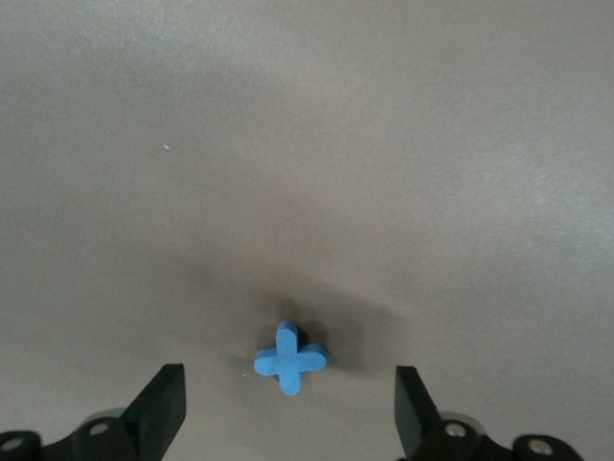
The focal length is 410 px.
distance camera the blue letter @ column 290, row 359 -> 16.1 cm
The spot at column 135, row 332 or the spot at column 232, row 81: which one is farther away from the camera? -> The spot at column 135, row 332
Range to the spot at column 199, row 17? -> 14.7 cm
how far between the blue letter @ column 290, row 359 and the spot at column 232, row 81 -> 10.9 cm
Can you tell how far the spot at column 349, row 327 is from the camera? -> 16.7 cm
Depth estimate for the spot at column 159, row 438, please. -> 12.9 cm
